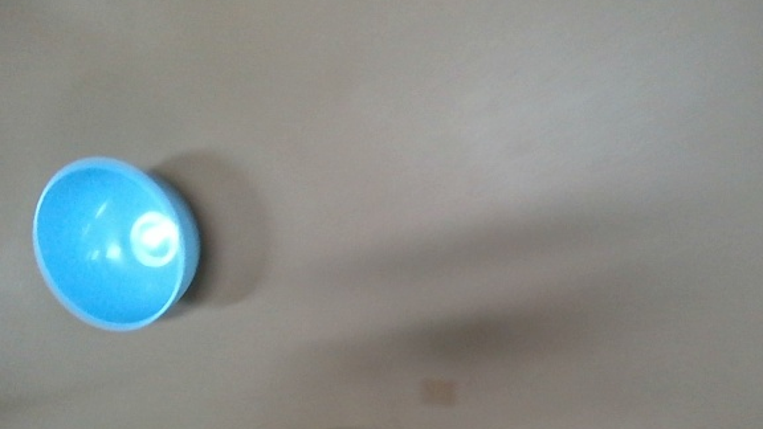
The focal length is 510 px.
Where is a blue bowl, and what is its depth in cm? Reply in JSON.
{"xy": [115, 240], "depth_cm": 44.0}
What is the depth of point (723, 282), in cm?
37.9
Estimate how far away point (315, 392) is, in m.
0.46
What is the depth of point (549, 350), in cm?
41.4
